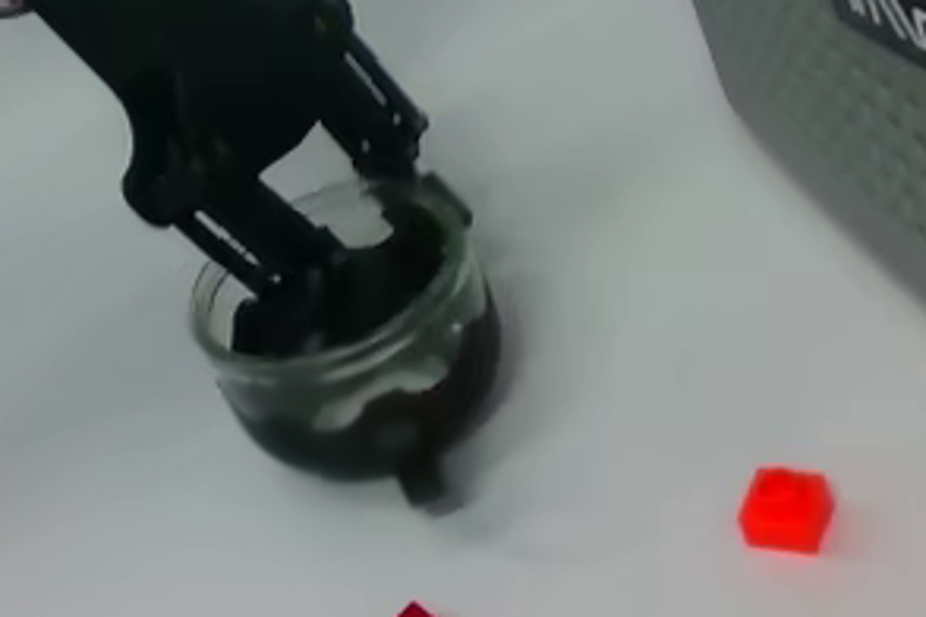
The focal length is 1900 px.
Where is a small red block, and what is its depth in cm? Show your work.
Pixel: (792, 505)
Endpoints: (781, 548), (794, 470)
Apparent size = √((794 - 781)² + (548 - 470)²) = 79 px
Real size ≈ 1.7 cm
Distance = focal length · real size / apparent size = 1900 · 1.7 / 79 = 40.9 cm
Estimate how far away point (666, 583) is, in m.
0.428
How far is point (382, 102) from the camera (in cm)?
49.5
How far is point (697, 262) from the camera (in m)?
0.510
